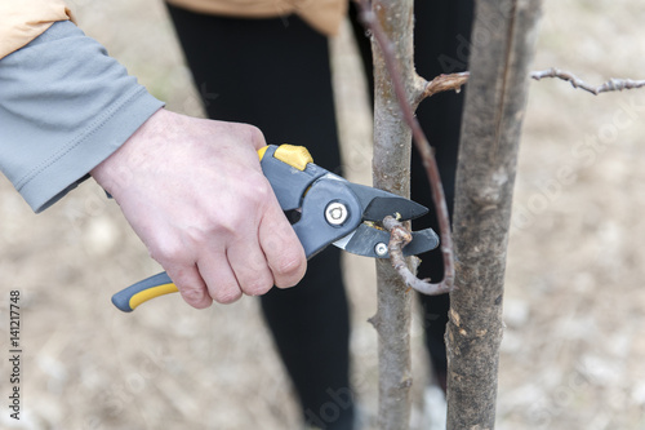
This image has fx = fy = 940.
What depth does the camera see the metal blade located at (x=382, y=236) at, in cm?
The camera is 55.5 cm from the metal blade located at (x=382, y=236).
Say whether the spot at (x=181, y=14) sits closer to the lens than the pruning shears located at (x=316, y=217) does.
no
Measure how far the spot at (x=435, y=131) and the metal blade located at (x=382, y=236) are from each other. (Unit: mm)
I'd say 180 mm.
